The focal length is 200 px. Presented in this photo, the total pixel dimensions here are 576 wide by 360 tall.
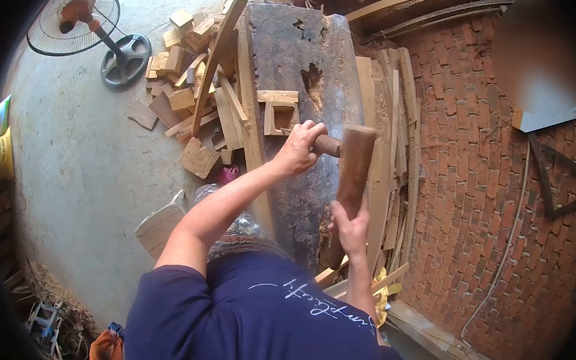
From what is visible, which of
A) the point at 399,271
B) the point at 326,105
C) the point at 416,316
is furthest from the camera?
the point at 416,316

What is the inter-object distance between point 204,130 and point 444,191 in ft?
5.549

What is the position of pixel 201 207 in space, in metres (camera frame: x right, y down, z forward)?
(-0.140, 0.043, 0.305)

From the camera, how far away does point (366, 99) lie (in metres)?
0.958

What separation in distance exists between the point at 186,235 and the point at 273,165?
7.60 inches

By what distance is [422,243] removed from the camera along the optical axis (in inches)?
56.13

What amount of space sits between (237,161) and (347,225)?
96.2 centimetres

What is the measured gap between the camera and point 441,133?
110.9 centimetres

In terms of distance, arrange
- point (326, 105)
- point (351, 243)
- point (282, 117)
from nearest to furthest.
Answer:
point (351, 243) → point (282, 117) → point (326, 105)

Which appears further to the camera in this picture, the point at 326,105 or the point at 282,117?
the point at 326,105

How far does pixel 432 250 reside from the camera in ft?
4.316

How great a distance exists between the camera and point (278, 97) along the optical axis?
0.551 metres

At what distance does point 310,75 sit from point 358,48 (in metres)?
0.866

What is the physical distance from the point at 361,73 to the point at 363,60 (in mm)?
83

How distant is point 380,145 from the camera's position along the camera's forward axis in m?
0.997

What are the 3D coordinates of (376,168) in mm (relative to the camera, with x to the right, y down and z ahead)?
(487, -65, 1039)

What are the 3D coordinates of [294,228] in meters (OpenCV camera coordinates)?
(0.023, 0.162, 0.659)

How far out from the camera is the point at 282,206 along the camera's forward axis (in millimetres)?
630

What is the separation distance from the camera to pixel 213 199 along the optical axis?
315 mm

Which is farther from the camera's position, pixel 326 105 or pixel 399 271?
pixel 399 271

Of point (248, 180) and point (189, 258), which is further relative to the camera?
point (248, 180)

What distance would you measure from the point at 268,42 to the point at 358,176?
0.499 meters

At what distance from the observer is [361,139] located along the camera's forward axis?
0.287 m
